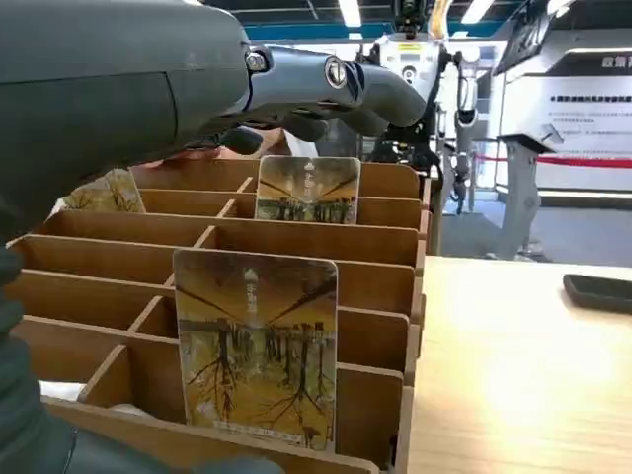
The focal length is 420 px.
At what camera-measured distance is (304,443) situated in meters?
0.13

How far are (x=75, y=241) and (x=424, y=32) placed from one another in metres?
1.98

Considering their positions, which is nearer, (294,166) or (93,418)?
(93,418)

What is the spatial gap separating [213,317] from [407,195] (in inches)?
5.19

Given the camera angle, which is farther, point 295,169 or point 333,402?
point 295,169

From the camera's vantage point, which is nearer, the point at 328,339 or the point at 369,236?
the point at 328,339

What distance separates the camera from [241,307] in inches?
5.09

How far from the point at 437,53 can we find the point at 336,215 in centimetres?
186.3

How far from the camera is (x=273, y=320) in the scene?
0.13 m

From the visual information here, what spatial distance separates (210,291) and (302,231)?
70 mm

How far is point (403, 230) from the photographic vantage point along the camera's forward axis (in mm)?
182

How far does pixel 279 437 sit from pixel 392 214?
0.11 m

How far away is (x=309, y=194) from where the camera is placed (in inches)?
8.23

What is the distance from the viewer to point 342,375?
12.8 centimetres

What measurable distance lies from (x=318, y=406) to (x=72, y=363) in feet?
0.30

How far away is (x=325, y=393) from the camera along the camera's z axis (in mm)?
129

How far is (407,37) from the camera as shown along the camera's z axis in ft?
6.04

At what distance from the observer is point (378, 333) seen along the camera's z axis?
0.14 meters

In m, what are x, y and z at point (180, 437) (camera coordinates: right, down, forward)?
(-0.037, 0.054, 0.114)

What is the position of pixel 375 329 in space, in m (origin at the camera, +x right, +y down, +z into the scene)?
(0.020, 0.031, 0.144)

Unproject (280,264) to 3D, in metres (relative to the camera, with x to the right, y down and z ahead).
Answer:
(-0.010, 0.008, 0.124)
